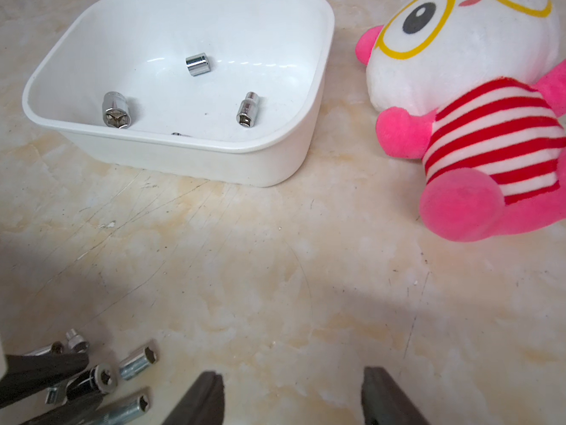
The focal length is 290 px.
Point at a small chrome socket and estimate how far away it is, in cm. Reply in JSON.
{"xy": [248, 112], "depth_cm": 26.5}
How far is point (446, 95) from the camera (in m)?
0.184
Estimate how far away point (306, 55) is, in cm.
27.5
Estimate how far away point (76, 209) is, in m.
0.266
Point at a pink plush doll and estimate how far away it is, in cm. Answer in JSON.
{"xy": [469, 98], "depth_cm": 17.3}
